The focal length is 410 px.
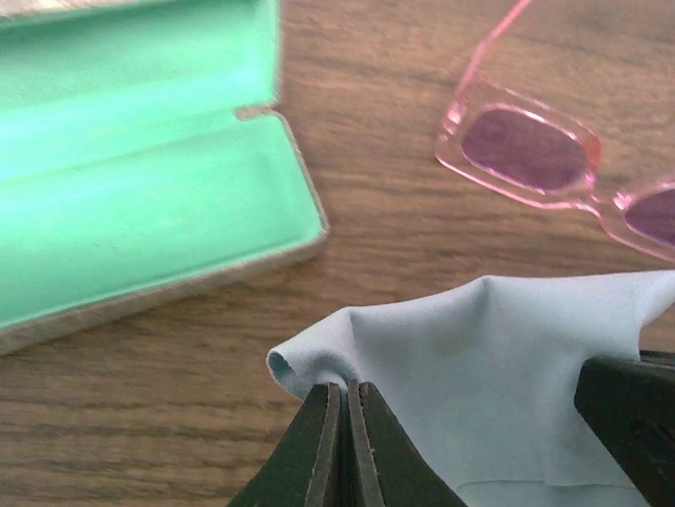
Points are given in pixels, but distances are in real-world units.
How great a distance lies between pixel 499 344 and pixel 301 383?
0.203 ft

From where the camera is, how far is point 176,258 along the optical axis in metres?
0.164

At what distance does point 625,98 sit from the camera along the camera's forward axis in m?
0.226

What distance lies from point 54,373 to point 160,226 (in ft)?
0.213

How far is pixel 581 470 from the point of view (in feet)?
0.358

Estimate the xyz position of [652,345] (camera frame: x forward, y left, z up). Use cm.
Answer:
(17.3, -13.1, -3.7)

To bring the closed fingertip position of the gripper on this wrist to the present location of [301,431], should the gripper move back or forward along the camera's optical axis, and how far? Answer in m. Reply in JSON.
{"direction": "back", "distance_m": 0.026}

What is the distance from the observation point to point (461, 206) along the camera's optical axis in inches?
7.45

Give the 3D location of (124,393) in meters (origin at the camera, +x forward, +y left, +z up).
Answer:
(0.146, 0.077, -0.048)

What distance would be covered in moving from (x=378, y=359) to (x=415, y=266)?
7.0cm

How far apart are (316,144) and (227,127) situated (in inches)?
1.64

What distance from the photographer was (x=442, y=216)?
18.6cm

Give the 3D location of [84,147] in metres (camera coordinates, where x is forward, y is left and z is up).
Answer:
(0.159, 0.100, 0.043)

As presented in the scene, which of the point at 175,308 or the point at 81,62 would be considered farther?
the point at 175,308

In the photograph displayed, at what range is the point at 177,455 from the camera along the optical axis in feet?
0.459

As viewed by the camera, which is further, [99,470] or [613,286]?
[99,470]

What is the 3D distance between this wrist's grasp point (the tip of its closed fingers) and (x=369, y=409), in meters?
0.020

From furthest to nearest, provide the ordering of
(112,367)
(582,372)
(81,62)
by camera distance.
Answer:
(112,367), (81,62), (582,372)

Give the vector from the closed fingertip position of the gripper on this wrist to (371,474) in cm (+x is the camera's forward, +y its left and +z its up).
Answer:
(-3.9, -0.3, 0.5)

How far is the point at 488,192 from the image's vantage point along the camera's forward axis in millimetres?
194

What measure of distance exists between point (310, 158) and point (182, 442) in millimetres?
126

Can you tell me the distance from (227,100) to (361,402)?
135 mm

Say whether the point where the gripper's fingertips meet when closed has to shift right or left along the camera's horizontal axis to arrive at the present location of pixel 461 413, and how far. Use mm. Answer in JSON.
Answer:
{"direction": "right", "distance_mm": 37}

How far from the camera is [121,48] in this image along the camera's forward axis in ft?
0.415

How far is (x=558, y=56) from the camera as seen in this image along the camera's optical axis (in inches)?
9.20

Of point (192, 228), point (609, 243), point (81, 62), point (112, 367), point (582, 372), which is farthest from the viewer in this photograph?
point (609, 243)

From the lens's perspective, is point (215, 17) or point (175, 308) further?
point (175, 308)
